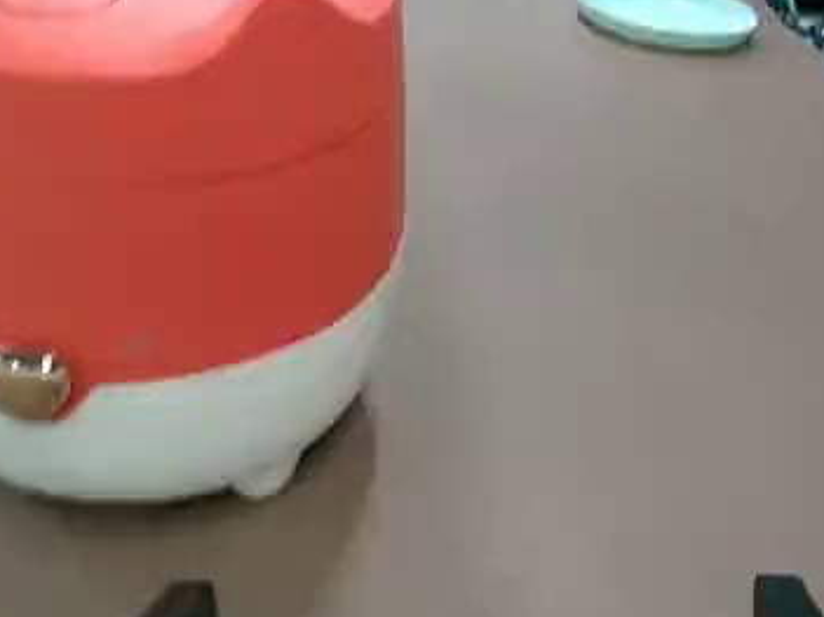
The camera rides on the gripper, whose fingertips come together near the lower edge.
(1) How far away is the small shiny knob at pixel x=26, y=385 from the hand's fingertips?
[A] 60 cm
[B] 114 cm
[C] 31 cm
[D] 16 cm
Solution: D
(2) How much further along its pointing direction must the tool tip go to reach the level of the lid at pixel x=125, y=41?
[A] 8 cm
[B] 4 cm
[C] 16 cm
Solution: A
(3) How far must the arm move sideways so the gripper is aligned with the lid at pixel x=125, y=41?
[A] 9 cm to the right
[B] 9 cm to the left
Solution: B
